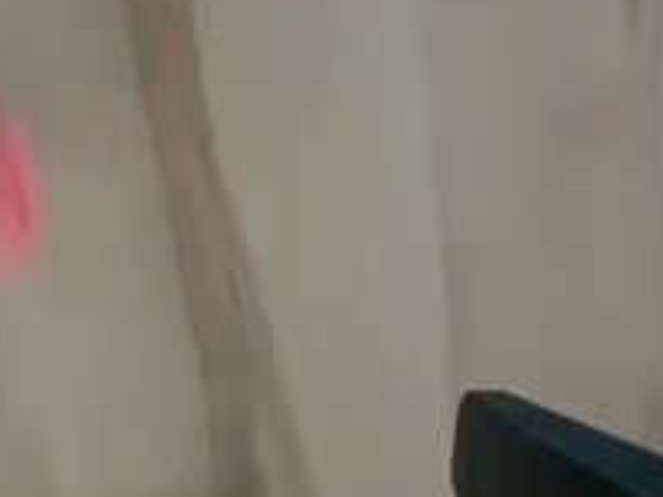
Along the camera's viewing axis, pixel (408, 161) is 9.0 in out.
From the viewpoint of this photo, pixel (391, 298) is 9.3 in away.
The distance from the camera to pixel (638, 361) is 10.3 in.
Pixel (391, 298) and pixel (638, 361) are 2.4 in apart.
Looking through the camera, pixel (414, 191) is about 9.1 in away.
The camera's distance to pixel (368, 391) comes out to 9.5 in.
As far as I can tell, pixel (281, 428) is 9.3 in from the camera.
Along the camera's viewing axis, pixel (498, 131) is 9.2 in out.
